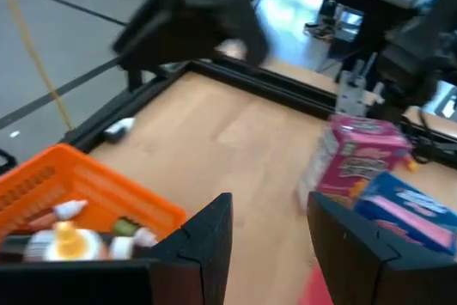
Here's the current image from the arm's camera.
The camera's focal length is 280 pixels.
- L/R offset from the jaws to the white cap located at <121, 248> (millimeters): left: 111
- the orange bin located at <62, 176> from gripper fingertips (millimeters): 249
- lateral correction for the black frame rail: right
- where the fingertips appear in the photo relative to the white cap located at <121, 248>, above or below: above
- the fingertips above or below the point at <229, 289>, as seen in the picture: above
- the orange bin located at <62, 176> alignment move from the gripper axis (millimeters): left: 189, down: 59
